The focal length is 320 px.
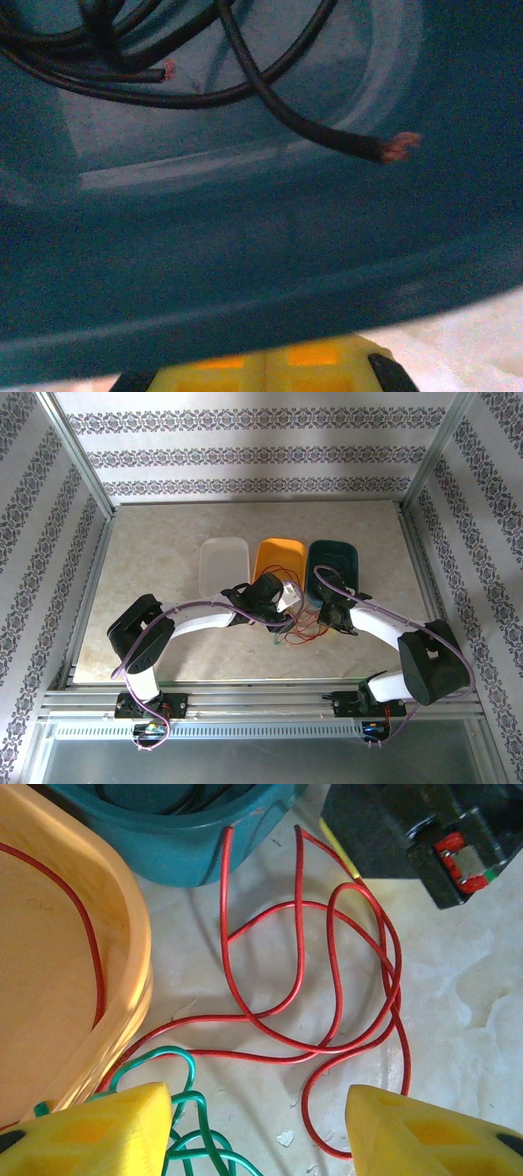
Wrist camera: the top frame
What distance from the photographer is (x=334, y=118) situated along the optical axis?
88 mm

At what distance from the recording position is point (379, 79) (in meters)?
0.086

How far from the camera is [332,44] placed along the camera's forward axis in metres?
0.086

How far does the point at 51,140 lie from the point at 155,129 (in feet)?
0.104

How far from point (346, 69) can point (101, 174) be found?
75 millimetres

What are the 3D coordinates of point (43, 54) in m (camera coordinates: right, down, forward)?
(-0.061, -0.040, 0.089)

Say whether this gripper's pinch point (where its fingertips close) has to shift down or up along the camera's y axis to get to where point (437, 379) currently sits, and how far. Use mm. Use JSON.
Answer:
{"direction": "down", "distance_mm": 20}

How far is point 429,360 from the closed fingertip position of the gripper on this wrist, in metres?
0.052

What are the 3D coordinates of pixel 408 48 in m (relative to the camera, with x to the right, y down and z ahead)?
(0.038, -0.039, 0.083)

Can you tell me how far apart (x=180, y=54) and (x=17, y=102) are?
0.164ft

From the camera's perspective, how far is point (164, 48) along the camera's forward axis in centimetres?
8.9

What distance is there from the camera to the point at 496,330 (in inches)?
3.72

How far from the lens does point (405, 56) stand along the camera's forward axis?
8.3 centimetres

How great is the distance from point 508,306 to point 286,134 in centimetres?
8.2

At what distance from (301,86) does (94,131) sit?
0.061 metres

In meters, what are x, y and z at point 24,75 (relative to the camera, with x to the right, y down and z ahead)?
(-0.068, -0.036, 0.092)

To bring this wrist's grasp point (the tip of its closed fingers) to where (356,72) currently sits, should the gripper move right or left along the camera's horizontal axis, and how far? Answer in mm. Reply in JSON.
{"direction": "right", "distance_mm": 25}

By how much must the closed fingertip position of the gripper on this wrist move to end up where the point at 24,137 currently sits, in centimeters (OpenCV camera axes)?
(-7.0, -5.4, 0.0)

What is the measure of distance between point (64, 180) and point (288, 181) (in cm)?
6.6

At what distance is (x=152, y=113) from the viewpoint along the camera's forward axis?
0.300 ft

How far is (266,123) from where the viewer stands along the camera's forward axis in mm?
90

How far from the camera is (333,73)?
0.284 feet
